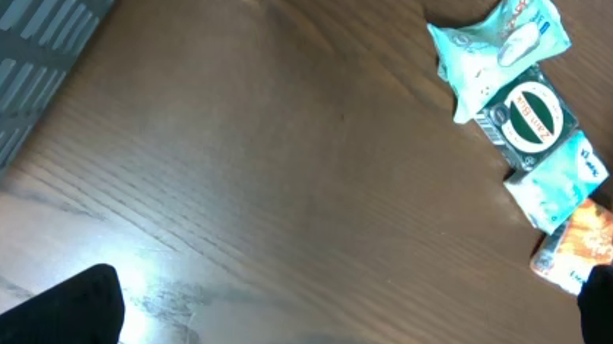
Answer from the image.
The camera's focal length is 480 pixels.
[INFO] L/R of the teal packet located at (487, 50) w.r.t. gripper: right
[INFO] TCP advance needed to reach the teal packet located at (487, 50): 26.9 cm
